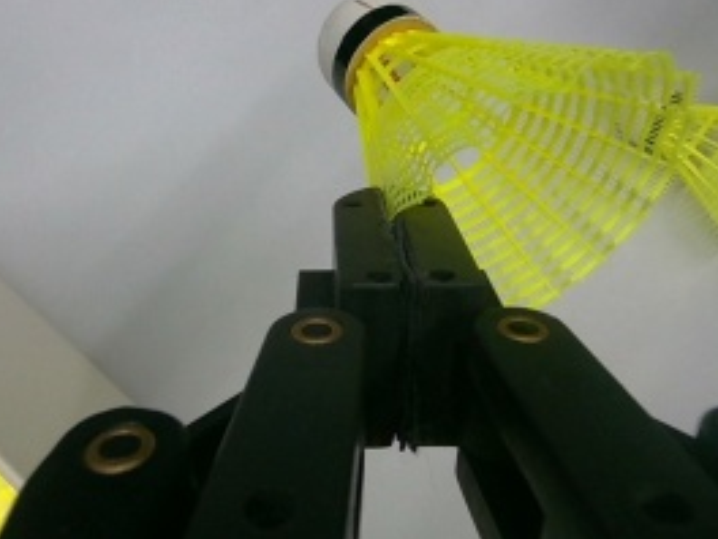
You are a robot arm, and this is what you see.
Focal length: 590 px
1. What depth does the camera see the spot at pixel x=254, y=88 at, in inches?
10.8 inches, roughly.
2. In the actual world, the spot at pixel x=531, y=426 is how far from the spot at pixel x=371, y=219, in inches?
It comes to 2.0 inches.
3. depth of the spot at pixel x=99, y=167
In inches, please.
It's about 10.2 inches away.
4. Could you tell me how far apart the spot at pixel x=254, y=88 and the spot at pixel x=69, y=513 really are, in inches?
Somewhere around 9.7 inches.
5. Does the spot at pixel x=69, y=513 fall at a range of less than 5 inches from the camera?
Yes.
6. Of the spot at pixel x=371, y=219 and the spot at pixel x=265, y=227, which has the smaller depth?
The spot at pixel x=371, y=219 is closest.
